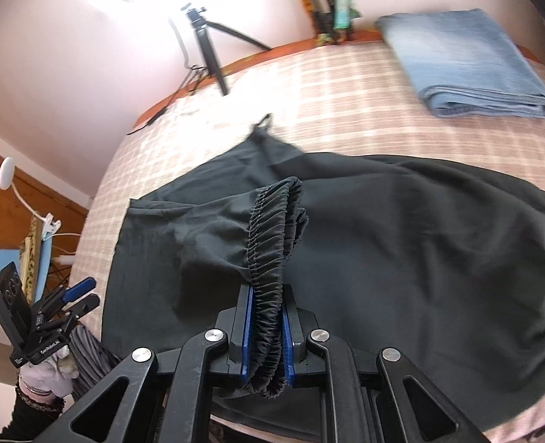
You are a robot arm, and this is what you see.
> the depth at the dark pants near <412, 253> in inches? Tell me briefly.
Depth: 6.0 inches.
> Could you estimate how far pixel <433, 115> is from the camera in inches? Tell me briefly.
Close to 7.8 inches.
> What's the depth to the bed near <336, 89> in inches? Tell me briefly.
10.8 inches, roughly.
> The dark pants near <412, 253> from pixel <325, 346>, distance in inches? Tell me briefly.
I get 4.9 inches.
